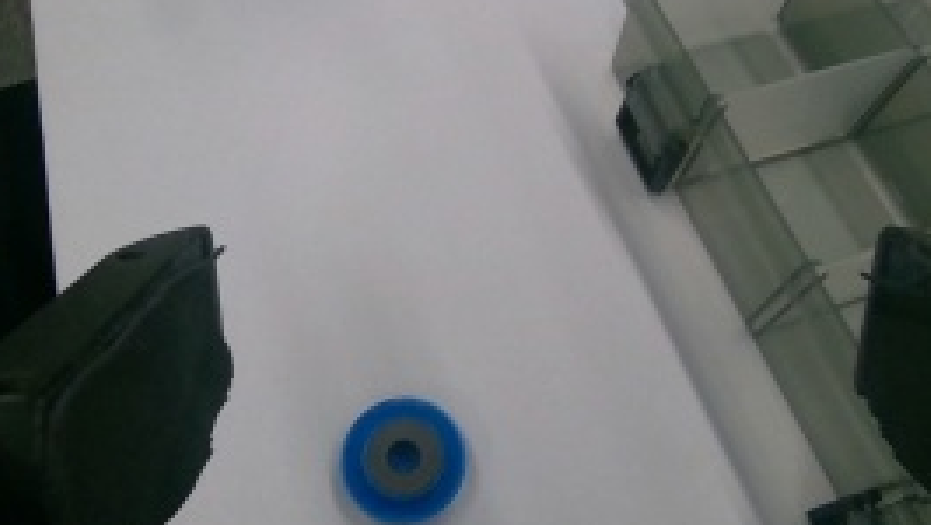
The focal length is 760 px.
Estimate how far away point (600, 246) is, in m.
0.217
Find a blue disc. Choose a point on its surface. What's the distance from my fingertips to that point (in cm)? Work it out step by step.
Where the fingertips would meet: pixel (531, 257), depth ≈ 11.2 cm
Blue disc: pixel (404, 446), depth ≈ 18.2 cm
Ahead = object depth - fingertip depth = 18.2 - 11.2 = 7.0 cm
Right of the fingertips ≈ -2.5 cm
Down from the fingertips ≈ 4.9 cm
Distance = √(ahead² + right² + down²) = √(7.0² + (-2.5)² + 4.9²) = 8.9 cm
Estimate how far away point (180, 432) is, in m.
0.080
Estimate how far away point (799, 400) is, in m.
0.191
